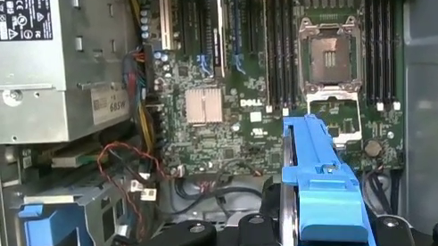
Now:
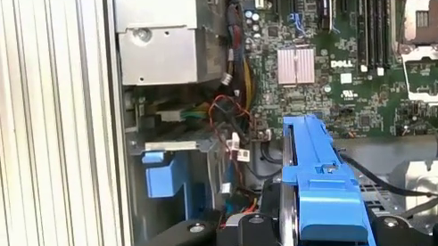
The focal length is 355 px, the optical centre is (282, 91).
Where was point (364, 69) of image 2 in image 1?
[269, 109]
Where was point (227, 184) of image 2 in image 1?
[124, 227]
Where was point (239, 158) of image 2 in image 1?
[143, 197]
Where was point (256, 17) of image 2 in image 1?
[165, 58]
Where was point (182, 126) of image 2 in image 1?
[75, 173]
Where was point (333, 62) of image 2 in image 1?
[242, 101]
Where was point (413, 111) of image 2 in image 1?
hidden
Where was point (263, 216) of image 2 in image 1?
on the gripper
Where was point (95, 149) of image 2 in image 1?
hidden
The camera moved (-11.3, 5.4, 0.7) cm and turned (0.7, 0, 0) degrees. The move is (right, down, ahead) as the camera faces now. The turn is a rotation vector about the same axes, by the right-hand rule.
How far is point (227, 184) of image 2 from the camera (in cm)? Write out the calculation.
Same point in image 1: (124, 227)
Lens distortion: small
Without the rotation = (124, 227) rotated by (-0.7, 0, 0) degrees = (123, 232)
Shift in x = 123 − 227 = -104 px
Pixels from centre = 123 − 282 = -159 px
Depth = (focal length × move right − pixels from centre × move ahead) ÷ shift = (355 × (-11.3) − (-159) × 0.7) ÷ (-104) = (-4011.5 − (-111.3)) ÷ (-104) = -3900.2 ÷ (-104) = 37.5 cm
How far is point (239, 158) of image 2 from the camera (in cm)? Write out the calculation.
Same point in image 1: (143, 197)
Lens distortion: small
Without the rotation = (143, 197) rotated by (-0.7, 0, 0) degrees = (142, 202)
Shift in x = 142 − 239 = -97 px
Pixels from centre = 142 − 282 = -140 px
Depth = (focal length × move right − pixels from centre × move ahead) ÷ shift = (355 × (-11.3) − (-140) × 0.7) ÷ (-97) = (-4011.5 − (-98)) ÷ (-97) = -3913.5 ÷ (-97) = 40.3 cm
